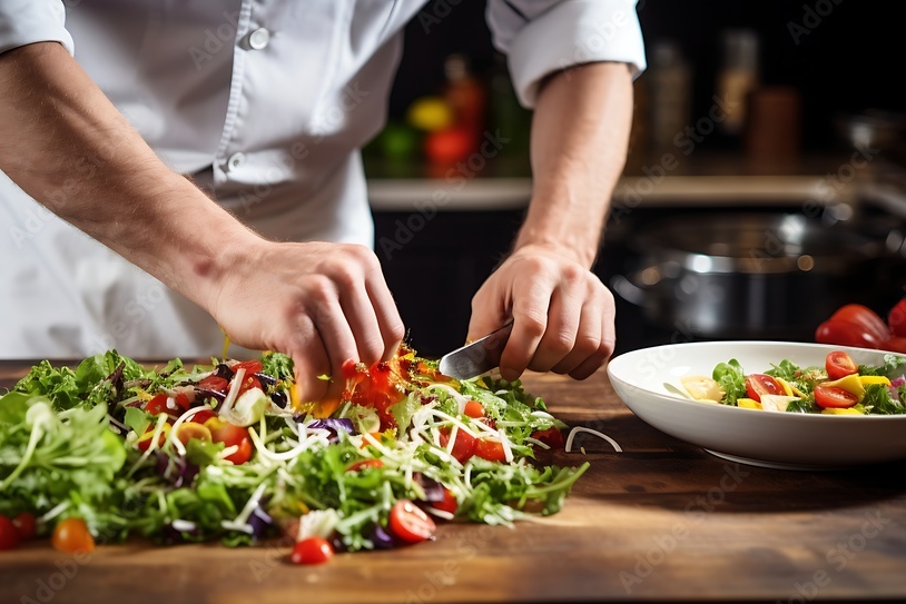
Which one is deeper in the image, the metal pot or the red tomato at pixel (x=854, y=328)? The metal pot.
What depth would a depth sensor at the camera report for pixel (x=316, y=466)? ~0.98 m.
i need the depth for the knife ~1.14 m.
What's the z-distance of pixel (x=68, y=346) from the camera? ~1.44 m.
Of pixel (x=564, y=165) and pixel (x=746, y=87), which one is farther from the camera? Pixel (x=746, y=87).
